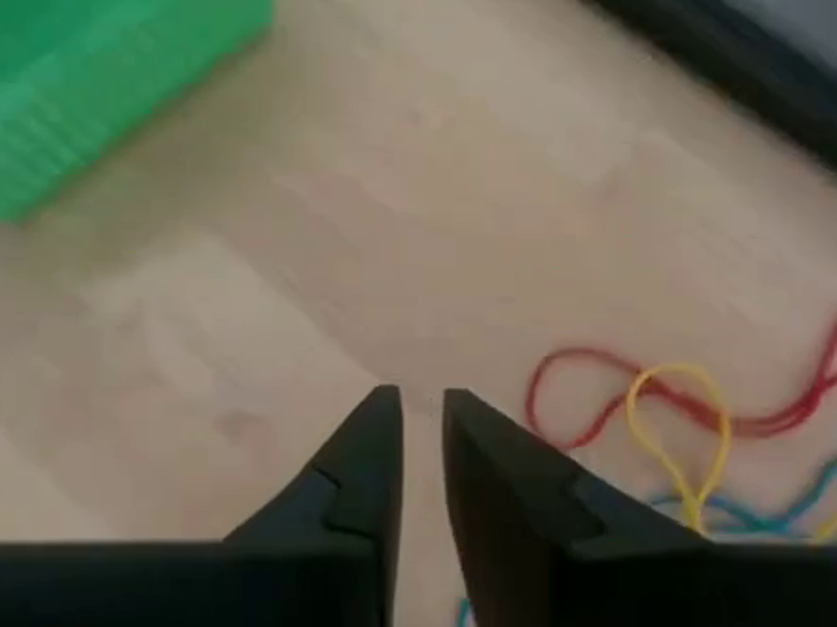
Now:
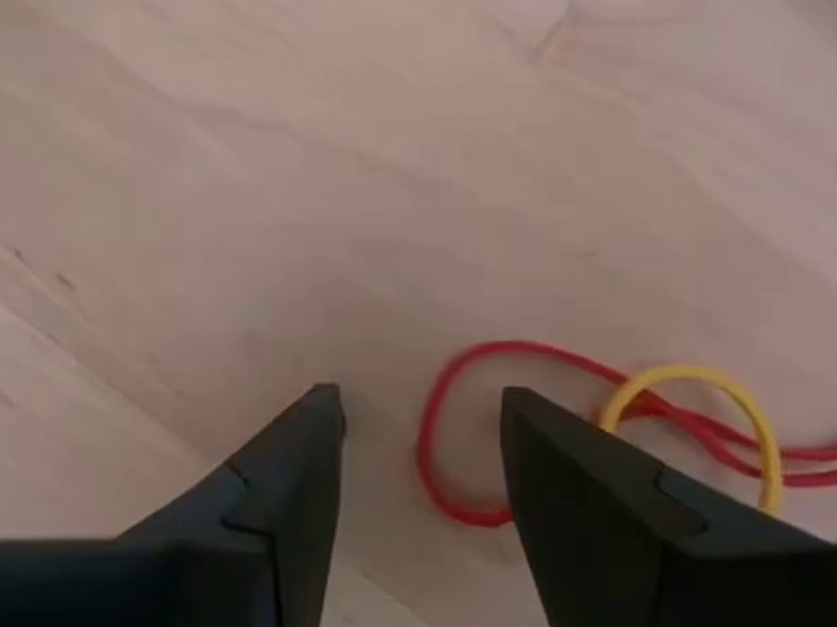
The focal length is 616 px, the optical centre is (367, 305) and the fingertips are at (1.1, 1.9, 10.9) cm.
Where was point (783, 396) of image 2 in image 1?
[736, 384]
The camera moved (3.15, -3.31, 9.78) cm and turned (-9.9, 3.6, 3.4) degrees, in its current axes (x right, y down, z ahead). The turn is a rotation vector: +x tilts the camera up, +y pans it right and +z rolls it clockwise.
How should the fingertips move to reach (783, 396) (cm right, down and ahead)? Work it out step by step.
Match in image 1: (736, 384)
Lens distortion: small
With the camera's turn undone = (736, 384) rotated by (9.9, -3.6, -3.4) degrees = (685, 256)
Disparity in y = 256 − 396 = -140 px
Pixels from centre = 256 − 305 = -49 px
Depth = (focal length × move down − pixels from centre × move ahead) / disparity = (616 × (-3.31) − (-49) × 9.78) / (-140) = (-2038.96 − (-479.22)) / (-140) = -1559.74 / (-140) = 11.1 cm
Right of the camera = (x − centre x) × depth / focal length = (783 − 367) × 11.1 / 616 = 7.5 cm
Down from the camera = (y − centre y) × depth / focal length = (396 − 305) × 11.1 / 616 = 1.6 cm
Offset = (right, down, depth) − fingertips = (7.5, 1.6, 11.1) − (1.1, 1.9, 10.9) = (6.4, -0.3, 0.2) cm
Between the fingers? no
